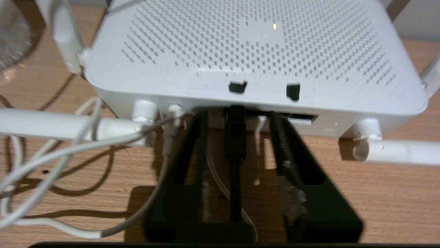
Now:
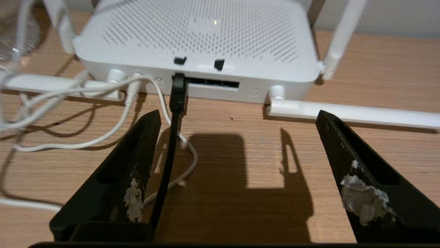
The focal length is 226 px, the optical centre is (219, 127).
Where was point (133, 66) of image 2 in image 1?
[171, 97]
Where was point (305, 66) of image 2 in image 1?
[408, 90]
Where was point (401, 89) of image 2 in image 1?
out of view
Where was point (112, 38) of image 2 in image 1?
[137, 53]
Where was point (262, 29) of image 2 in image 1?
[338, 36]
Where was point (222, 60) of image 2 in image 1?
[296, 85]
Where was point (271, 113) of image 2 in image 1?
[366, 159]
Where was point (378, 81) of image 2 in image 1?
out of view
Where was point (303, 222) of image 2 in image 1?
out of view
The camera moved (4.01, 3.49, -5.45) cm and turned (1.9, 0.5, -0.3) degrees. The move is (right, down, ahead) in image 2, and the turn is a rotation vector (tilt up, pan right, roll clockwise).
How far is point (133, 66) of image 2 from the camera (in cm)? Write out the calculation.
Match in image 1: (171, 97)
Lens distortion: small
With the camera's turn undone = (171, 97) rotated by (-1.9, -0.5, 0.3) degrees = (169, 104)
Parallax in y = 104 - 66 = 38 px
Pixels from centre = 104 - 127 = -23 px
Depth = (focal length * move down - pixels from centre * move ahead) / parallax = (226 * 3.49 - (-23) * (-5.45)) / 38 = (788.74 - 125.35) / 38 = 663.39 / 38 = 17.5 cm
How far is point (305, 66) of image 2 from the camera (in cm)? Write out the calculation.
Match in image 1: (408, 90)
Lens distortion: small
With the camera's turn undone = (408, 90) rotated by (-1.9, -0.5, 0.3) degrees = (404, 99)
Parallax in x = 404 - 305 = 99 px
Pixels from centre = 404 - 219 = 185 px
Depth = (focal length * move right - pixels from centre * move ahead) / parallax = (226 * 4.01 - 185 * (-5.45)) / 99 = (906.26 - (-1008.25)) / 99 = 1914.51 / 99 = 19.3 cm
